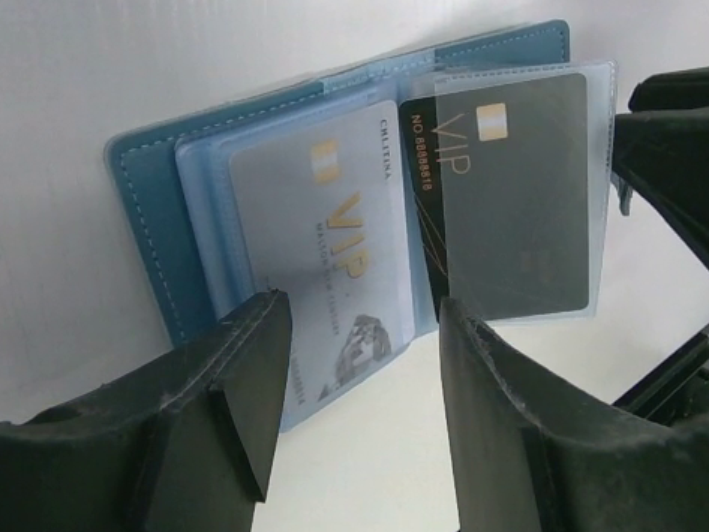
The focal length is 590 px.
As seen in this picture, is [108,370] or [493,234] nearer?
[108,370]

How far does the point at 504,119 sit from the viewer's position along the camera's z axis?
17.2 cm

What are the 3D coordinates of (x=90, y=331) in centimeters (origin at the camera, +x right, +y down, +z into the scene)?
(-6.3, 1.6, 14.2)

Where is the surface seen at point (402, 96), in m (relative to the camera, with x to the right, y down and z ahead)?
(0.014, -0.051, 0.172)

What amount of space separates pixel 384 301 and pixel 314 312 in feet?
0.09

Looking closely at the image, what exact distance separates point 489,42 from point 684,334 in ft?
1.16

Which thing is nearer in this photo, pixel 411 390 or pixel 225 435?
pixel 225 435

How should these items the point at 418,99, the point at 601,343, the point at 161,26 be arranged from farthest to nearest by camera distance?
the point at 601,343 > the point at 418,99 > the point at 161,26

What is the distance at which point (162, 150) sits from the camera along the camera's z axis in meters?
0.14

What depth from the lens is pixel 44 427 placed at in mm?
66

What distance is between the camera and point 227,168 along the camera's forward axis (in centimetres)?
14.3

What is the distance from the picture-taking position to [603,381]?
1.207 feet

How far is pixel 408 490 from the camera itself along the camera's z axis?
0.26m

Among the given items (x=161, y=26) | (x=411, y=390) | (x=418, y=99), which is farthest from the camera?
(x=411, y=390)

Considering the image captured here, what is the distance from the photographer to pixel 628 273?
34.0cm

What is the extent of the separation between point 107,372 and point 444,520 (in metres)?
0.20

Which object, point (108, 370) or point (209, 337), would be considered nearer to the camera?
point (209, 337)

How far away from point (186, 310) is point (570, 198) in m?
0.12

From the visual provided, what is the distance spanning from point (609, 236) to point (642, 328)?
0.11 m

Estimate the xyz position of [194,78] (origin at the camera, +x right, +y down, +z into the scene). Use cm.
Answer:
(-3.8, -4.4, 13.7)

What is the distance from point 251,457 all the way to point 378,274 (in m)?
0.09

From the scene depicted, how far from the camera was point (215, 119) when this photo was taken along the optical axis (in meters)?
0.14

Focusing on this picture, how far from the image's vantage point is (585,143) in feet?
0.57
